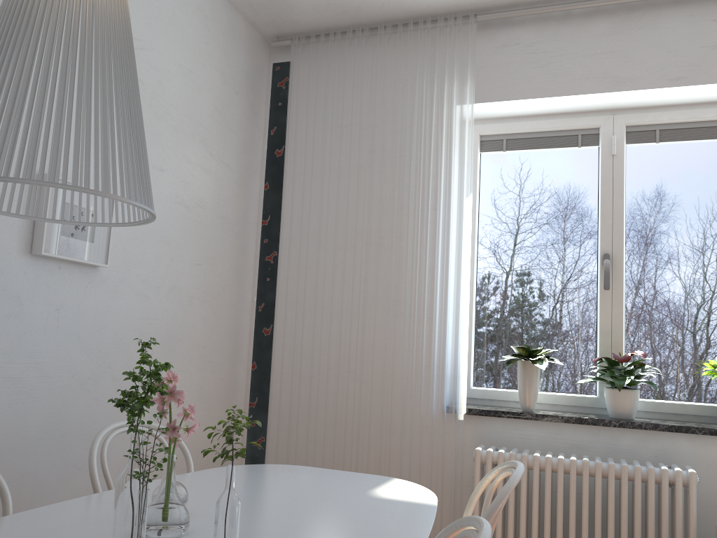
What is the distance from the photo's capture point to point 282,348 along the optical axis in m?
3.24

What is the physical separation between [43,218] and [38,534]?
0.70m

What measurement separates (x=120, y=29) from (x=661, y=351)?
111 inches

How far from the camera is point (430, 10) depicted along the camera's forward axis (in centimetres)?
315

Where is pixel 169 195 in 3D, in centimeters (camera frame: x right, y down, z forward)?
(-83, -37, 273)

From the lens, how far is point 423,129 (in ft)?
10.2

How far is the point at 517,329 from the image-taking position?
318cm

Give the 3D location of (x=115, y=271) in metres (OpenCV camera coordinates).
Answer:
(-0.95, -0.03, 2.42)

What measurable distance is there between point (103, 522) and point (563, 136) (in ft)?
9.06

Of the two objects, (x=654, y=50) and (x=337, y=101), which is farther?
(x=337, y=101)

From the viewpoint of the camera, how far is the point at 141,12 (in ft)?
8.34

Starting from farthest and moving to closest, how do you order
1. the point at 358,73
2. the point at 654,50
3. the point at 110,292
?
the point at 358,73 → the point at 654,50 → the point at 110,292

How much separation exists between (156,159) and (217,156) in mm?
479

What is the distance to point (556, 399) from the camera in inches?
120

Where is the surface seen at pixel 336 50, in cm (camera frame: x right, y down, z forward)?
(-12, -123, 333)

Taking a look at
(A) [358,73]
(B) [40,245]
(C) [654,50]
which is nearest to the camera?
(B) [40,245]

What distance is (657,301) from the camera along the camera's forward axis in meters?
2.98

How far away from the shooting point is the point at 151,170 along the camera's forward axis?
261 cm

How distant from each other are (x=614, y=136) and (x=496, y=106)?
0.60 meters

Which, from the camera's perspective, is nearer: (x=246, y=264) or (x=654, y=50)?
(x=654, y=50)

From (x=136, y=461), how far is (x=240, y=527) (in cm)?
42

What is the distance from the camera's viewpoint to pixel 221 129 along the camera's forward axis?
3.12m

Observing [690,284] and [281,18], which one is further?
[281,18]
